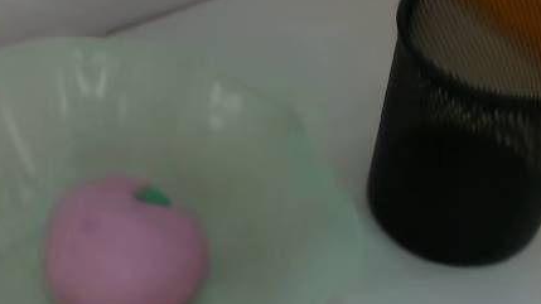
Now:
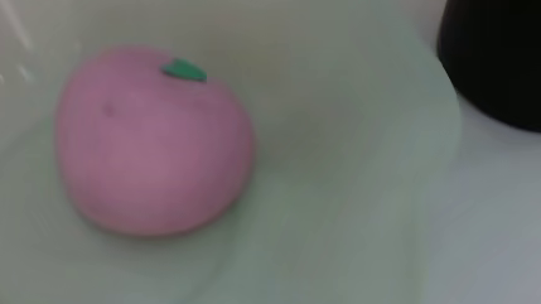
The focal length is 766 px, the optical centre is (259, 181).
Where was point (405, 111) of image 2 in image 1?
[327, 239]
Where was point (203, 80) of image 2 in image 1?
[167, 204]
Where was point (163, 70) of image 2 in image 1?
[136, 195]
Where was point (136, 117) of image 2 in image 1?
[110, 231]
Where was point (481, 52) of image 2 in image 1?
[397, 196]
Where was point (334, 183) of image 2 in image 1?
[271, 296]
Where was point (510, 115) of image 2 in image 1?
[422, 249]
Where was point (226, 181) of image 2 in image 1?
[180, 288]
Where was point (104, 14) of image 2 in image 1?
[95, 148]
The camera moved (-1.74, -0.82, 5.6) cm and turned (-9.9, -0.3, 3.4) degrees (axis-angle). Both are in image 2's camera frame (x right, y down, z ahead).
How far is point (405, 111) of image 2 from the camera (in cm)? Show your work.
Match in image 1: (327, 239)
Lens distortion: small
Without the rotation = (327, 239) rotated by (9.9, 0.3, -3.4) degrees = (331, 102)
Parallax in x = 331 - 405 = -74 px
Pixels from centre = 331 - 259 = 72 px
Depth = (focal length * move right - pixels from centre * move ahead) / parallax = (766 * (-1.74) - 72 * 5.6) / (-74) = (-1332.84 - 403.2) / (-74) = -1736.04 / (-74) = 23.5 cm
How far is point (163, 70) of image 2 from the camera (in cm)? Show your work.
Match in image 1: (136, 195)
Lens distortion: small
Without the rotation = (136, 195) rotated by (9.9, 0.3, -3.4) degrees = (136, 69)
Parallax in x = 136 - 163 = -27 px
Pixels from centre = 136 - 259 = -123 px
Depth = (focal length * move right - pixels from centre * move ahead) / parallax = (766 * (-1.74) - (-123) * 5.6) / (-27) = (-1332.84 - (-688.8)) / (-27) = -644.04 / (-27) = 23.9 cm
